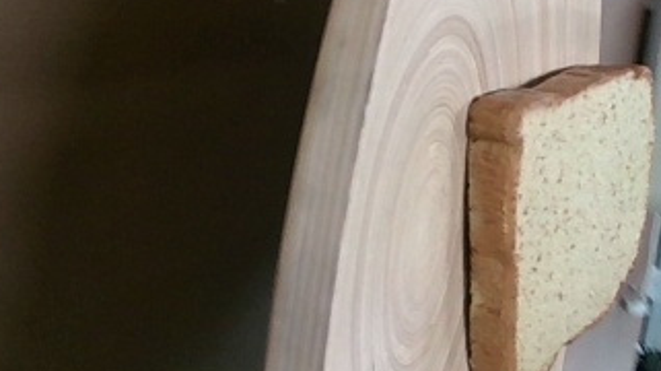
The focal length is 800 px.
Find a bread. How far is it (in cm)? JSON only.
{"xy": [563, 145], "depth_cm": 26.0}
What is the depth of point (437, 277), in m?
0.22
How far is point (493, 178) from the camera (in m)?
0.23
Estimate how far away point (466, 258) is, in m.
0.24
